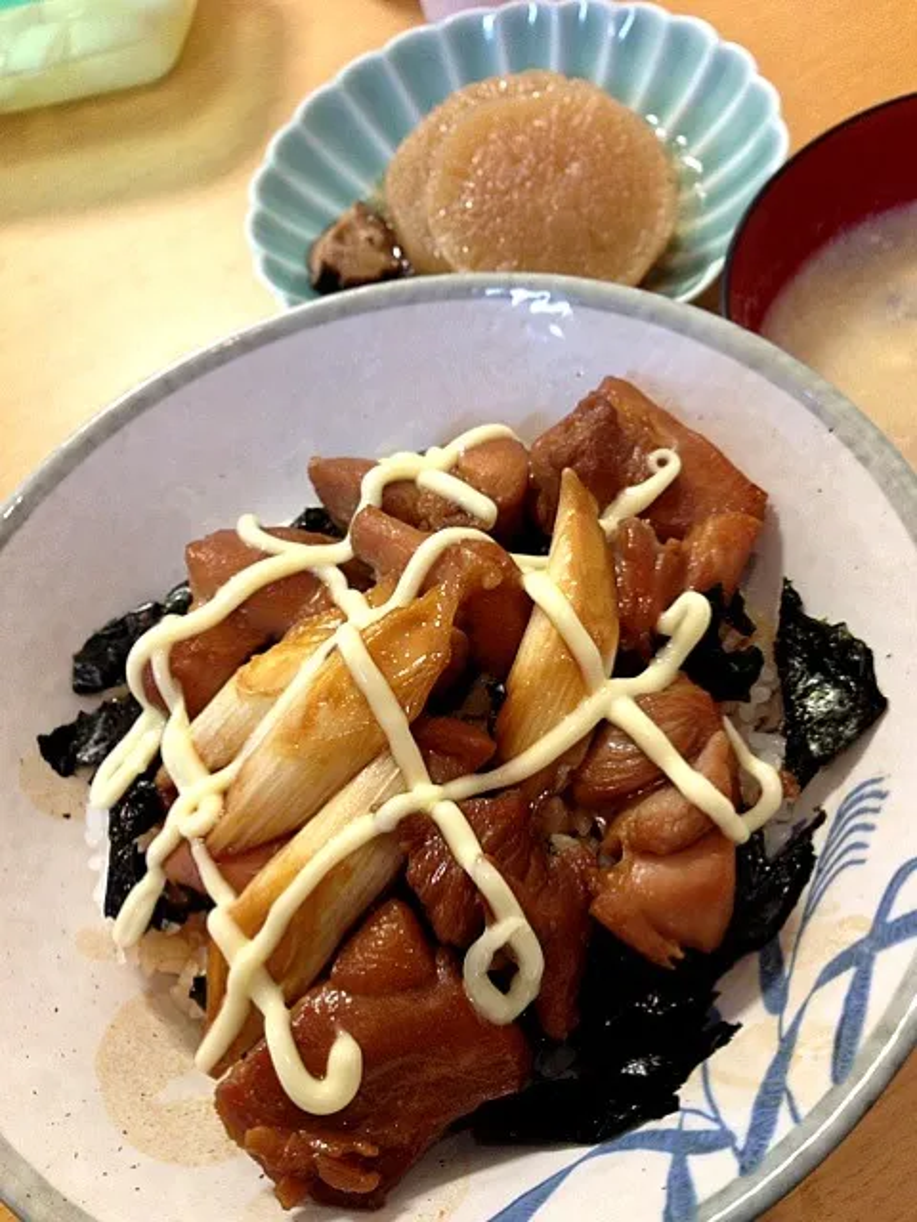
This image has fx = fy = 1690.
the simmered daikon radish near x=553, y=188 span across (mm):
57
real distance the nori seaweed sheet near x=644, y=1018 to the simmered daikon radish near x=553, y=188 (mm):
199
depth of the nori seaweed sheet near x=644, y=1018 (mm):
277
